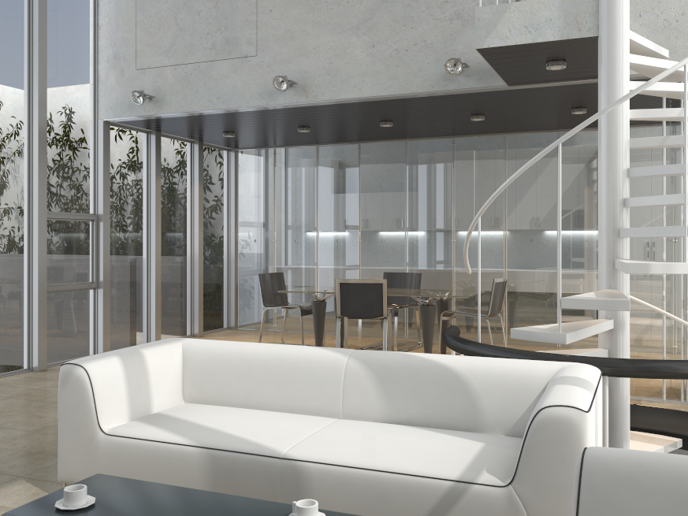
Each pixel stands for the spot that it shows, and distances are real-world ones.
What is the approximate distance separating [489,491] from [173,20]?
251 inches

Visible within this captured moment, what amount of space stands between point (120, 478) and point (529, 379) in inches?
74.4

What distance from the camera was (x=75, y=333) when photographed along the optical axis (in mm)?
7754

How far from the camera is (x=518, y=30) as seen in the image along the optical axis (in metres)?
4.85

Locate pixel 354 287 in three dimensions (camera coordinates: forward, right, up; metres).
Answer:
(7.32, 0.11, -0.30)

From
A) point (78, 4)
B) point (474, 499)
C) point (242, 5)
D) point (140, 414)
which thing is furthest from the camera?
point (78, 4)

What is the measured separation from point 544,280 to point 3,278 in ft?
20.0

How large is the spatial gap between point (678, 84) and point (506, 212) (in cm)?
425

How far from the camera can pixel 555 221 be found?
861 cm

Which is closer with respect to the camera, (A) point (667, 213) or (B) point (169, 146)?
(A) point (667, 213)

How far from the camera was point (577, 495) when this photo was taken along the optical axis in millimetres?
2015

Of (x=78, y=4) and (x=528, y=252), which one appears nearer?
(x=78, y=4)

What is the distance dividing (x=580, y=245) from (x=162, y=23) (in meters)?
5.51

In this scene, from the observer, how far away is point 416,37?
644 centimetres

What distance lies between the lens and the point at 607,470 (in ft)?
6.51

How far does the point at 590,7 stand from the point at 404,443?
10.6ft

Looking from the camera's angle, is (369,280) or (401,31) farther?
(369,280)

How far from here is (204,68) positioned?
7.38m

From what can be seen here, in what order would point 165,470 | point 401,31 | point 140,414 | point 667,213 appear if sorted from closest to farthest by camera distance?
point 165,470
point 140,414
point 667,213
point 401,31

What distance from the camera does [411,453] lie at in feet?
10.1

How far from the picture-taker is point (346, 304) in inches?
291

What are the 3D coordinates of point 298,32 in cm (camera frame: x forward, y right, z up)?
(693, -46, 225)

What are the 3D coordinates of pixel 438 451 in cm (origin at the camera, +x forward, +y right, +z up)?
(310, 42, -85)
